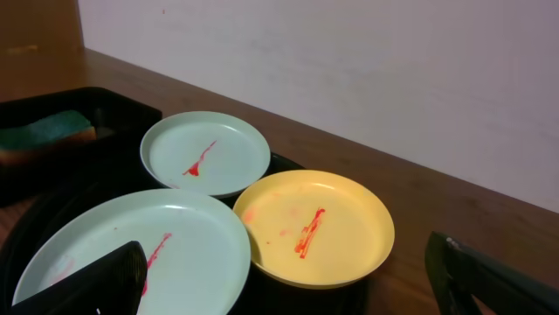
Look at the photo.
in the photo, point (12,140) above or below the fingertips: Above.
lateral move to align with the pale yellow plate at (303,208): 3 cm to the right.
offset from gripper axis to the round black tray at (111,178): 22 cm to the left, 11 cm down.
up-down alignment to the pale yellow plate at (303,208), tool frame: 14 cm down.
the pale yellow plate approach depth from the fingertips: 23 cm.
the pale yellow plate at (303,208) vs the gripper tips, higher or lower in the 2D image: Higher.
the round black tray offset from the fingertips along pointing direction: 25 cm.
